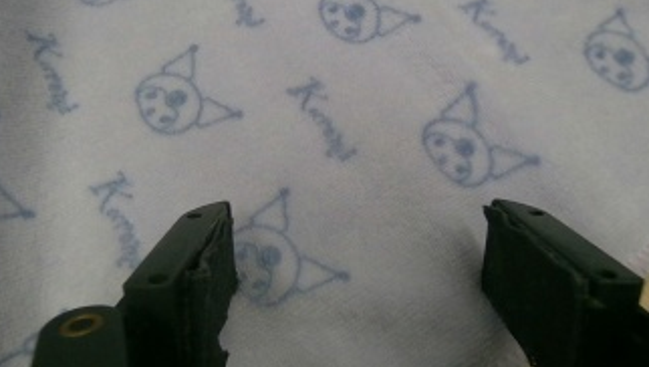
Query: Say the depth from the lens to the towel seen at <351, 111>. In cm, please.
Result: 14.4 cm
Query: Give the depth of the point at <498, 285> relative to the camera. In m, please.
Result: 0.094 m
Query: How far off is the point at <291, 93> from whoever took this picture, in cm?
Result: 15.2 cm
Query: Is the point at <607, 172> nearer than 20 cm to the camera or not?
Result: yes
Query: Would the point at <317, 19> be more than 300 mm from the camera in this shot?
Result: no
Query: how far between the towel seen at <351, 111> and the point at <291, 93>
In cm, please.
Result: 2.3 cm
